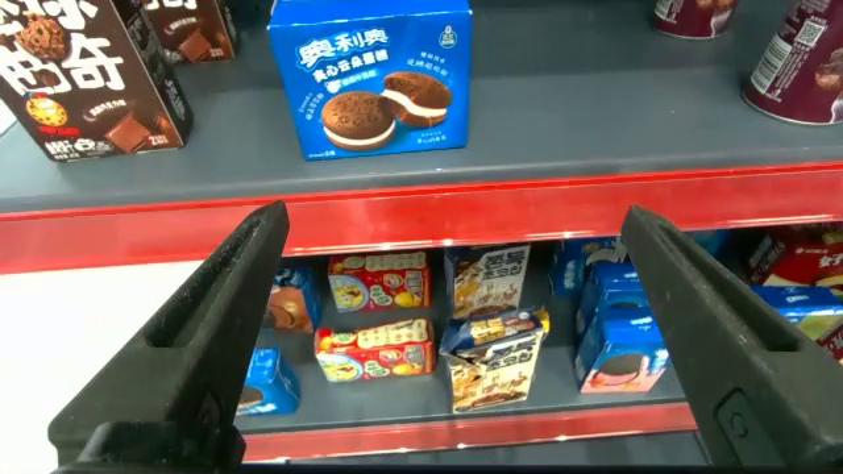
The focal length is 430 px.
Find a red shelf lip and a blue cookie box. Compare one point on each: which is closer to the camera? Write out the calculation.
Red shelf lip: pixel (560, 208), depth ≈ 27.8 cm
Blue cookie box: pixel (419, 40), depth ≈ 23.4 cm
Comparison: 23.4 < 27.8
Closer to the camera: blue cookie box
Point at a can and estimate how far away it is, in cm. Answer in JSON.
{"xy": [794, 86], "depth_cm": 29.1}
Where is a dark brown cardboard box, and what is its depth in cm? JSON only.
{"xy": [92, 94], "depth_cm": 27.2}
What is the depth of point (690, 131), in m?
0.30
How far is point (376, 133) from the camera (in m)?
0.28
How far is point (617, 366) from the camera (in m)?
0.53
